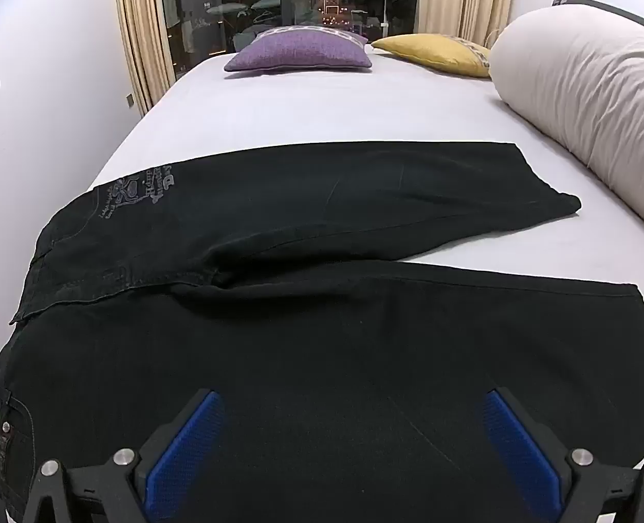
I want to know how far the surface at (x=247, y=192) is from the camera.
About 12.3 in.
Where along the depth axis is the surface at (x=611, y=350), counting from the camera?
About 6.9 in.
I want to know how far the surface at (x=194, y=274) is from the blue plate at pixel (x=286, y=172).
Can't see any blue plate.
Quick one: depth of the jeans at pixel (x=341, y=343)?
About 7.6 in.
